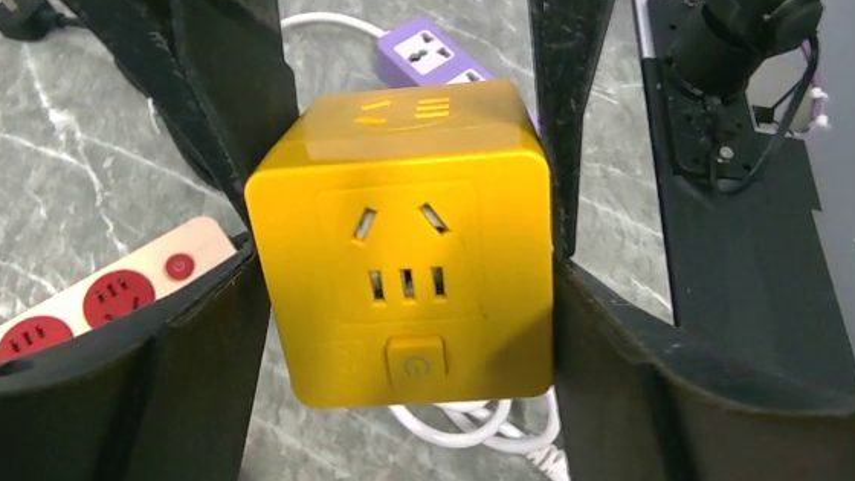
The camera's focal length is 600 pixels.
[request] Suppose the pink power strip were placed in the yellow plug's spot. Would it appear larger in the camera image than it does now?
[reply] yes
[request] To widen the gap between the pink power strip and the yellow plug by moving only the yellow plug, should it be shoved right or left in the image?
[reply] right
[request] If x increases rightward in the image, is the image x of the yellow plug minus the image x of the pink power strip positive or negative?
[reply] positive
